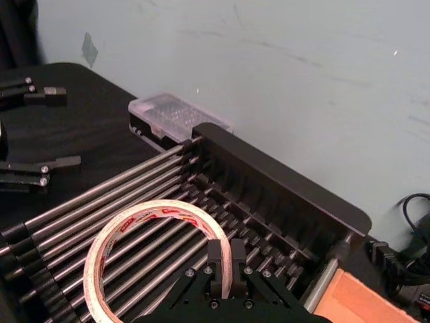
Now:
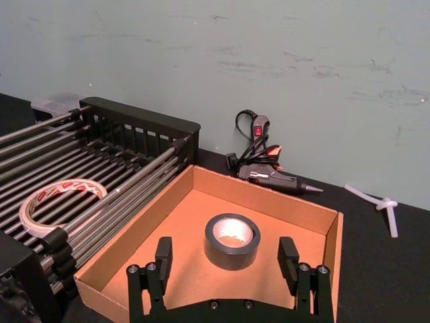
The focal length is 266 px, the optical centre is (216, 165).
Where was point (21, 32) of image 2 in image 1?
[131, 14]
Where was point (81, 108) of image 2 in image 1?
[193, 138]
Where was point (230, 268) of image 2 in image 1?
out of view
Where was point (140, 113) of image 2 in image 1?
[275, 170]
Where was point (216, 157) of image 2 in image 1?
hidden
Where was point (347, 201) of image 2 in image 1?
out of view
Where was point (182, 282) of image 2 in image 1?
out of view
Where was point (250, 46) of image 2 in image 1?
out of view
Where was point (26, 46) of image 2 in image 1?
[133, 29]
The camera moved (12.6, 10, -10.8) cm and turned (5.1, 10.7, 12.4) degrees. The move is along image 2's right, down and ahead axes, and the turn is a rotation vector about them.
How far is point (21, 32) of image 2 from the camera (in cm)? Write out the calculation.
In image 1: (131, 14)
Lens distortion: small
Corrected for the turn = (131, 14) rotated by (-5.1, -10.7, -12.4) degrees = (47, 59)
Shift in y = 59 - 32 = 27 px
Pixels from centre = 59 - 165 = -106 px
Depth = (focal length * move down - pixels from centre * move ahead) / shift = (266 * 10 - (-106) * (-10.8)) / 27 = (2660 - 1144.8) / 27 = 1515.2 / 27 = 56.1 cm
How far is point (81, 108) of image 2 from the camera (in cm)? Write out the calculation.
In image 1: (193, 138)
Lens distortion: small
Corrected for the turn = (193, 138) rotated by (-5.1, -10.7, -12.4) degrees = (139, 172)
Shift in y = 172 - 108 = 64 px
Pixels from centre = 172 - 165 = 7 px
Depth = (focal length * move down - pixels from centre * move ahead) / shift = (266 * 10 - 7 * (-10.8)) / 64 = (2660 - (-75.6)) / 64 = 2735.6 / 64 = 42.7 cm
